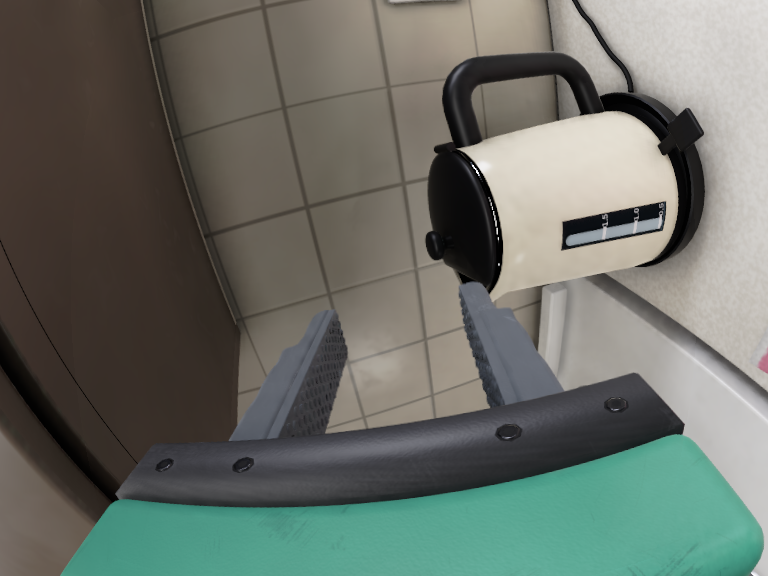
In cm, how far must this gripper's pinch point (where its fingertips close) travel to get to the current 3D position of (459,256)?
14.0

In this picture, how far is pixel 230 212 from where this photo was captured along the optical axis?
39.0 cm

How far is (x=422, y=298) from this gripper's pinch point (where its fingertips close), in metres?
0.321

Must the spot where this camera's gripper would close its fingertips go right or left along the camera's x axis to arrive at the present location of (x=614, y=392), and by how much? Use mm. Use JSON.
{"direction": "right", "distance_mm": 35}

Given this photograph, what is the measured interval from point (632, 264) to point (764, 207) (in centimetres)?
13.7

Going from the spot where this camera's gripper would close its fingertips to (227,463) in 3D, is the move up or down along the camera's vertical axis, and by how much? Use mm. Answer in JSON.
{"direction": "down", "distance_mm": 20}

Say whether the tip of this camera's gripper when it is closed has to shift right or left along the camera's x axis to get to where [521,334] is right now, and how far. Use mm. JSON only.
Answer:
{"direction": "right", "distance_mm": 34}

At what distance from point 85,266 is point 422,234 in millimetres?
368

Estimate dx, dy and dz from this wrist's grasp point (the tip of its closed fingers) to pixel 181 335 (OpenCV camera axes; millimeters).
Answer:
(-151, 18, 71)

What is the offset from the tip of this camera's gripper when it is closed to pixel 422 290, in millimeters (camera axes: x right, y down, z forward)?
(40, -12, 313)

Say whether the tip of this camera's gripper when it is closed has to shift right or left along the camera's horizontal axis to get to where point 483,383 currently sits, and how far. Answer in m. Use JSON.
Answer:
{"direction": "right", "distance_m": 0.027}

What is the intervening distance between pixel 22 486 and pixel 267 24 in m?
0.397

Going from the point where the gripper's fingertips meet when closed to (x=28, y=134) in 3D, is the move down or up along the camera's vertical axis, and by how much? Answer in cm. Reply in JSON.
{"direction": "up", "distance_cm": 7.8}

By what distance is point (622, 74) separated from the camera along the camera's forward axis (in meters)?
0.312

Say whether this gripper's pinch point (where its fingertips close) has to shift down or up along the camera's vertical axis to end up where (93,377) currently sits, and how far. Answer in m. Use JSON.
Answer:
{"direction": "down", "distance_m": 0.022}

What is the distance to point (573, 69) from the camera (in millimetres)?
292

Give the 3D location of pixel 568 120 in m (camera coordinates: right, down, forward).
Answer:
(0.160, -0.145, 0.300)

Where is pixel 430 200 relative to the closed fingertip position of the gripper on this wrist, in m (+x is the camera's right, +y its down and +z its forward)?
(0.032, -0.092, 0.156)

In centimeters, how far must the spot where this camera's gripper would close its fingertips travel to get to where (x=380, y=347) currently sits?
34.1

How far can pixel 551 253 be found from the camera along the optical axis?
10.74 inches
